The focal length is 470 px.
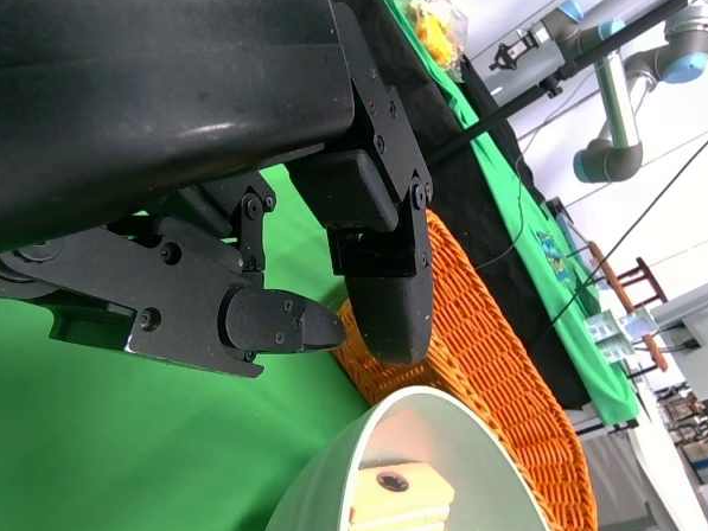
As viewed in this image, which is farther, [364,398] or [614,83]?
[614,83]

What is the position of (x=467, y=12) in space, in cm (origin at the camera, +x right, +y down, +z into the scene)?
(40.1, -89.2, 160.5)

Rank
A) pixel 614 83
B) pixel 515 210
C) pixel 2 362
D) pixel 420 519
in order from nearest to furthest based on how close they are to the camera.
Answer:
pixel 2 362, pixel 420 519, pixel 515 210, pixel 614 83

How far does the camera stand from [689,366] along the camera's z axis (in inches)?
50.02

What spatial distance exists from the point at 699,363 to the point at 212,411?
57.22 inches

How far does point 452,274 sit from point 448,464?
206mm

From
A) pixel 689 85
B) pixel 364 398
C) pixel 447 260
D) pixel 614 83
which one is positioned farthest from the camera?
pixel 689 85

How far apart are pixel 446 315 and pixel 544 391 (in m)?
0.128

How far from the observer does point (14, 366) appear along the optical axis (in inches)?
7.54

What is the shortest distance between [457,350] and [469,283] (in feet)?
0.222

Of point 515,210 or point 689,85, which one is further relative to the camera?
point 689,85

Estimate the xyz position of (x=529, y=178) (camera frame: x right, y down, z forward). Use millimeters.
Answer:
(497, -247, 1299)

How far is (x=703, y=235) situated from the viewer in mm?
1698

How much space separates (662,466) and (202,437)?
130.2 centimetres

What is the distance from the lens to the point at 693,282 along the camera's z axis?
1.759m

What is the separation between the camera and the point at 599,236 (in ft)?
6.069

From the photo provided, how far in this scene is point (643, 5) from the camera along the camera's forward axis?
4.490ft

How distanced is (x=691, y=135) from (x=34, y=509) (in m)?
2.108

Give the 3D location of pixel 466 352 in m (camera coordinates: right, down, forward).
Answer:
(0.113, 0.087, 0.464)

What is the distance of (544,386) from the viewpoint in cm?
46.7

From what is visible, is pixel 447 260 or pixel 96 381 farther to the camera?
pixel 447 260

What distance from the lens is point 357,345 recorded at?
34.2 cm

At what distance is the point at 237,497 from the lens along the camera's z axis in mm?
242
